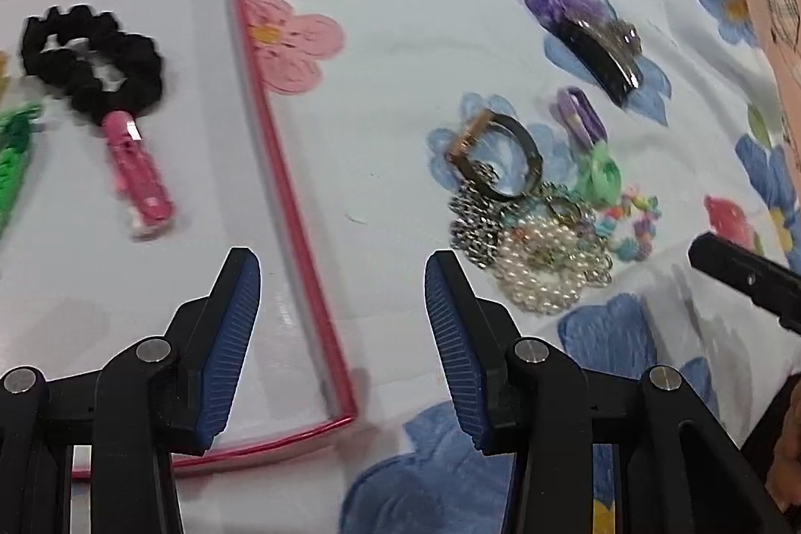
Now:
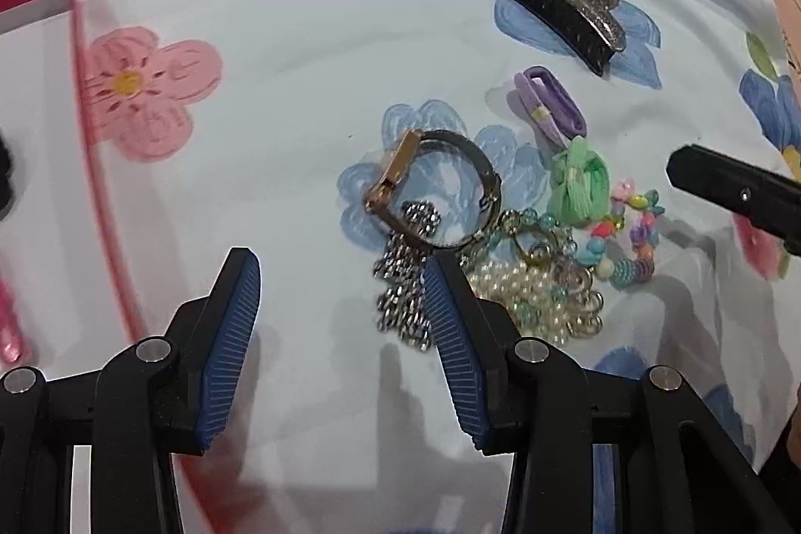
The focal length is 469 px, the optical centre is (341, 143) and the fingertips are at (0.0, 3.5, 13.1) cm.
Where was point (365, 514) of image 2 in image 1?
[435, 385]
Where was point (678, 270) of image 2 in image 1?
[670, 257]
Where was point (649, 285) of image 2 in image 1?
[647, 263]
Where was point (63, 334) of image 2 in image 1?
[205, 213]
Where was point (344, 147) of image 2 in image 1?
[432, 114]
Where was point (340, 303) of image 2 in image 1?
[426, 222]
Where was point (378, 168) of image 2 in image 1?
[455, 134]
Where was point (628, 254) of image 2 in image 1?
[632, 237]
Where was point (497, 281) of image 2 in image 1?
[538, 228]
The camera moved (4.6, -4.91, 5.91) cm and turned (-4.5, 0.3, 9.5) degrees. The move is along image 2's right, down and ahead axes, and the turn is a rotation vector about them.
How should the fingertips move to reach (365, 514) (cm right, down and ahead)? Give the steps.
Match in image 1: (435, 385)
Lens distortion: too large to triangulate
Estimated depth ≈ 12.7 cm
Right of the camera ≈ 0.8 cm
Down from the camera ≈ 13.1 cm
From the fingertips = (right, down, depth) − fingertips = (0.8, 13.1, 12.7) − (0.0, 3.5, 13.1) = (0.8, 9.6, -0.4) cm
Is that point where the fingertips would close? no
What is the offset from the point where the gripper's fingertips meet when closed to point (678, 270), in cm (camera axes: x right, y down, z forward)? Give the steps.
Match in image 1: (670, 257)
Lens distortion: too large to triangulate
Estimated depth ≈ 20.0 cm
Right of the camera ≈ 18.4 cm
Down from the camera ≈ 6.9 cm
From the fingertips = (right, down, depth) − fingertips = (18.4, 6.9, 20.0) − (0.0, 3.5, 13.1) = (18.4, 3.4, 6.9) cm
Is that point where the fingertips would close? no
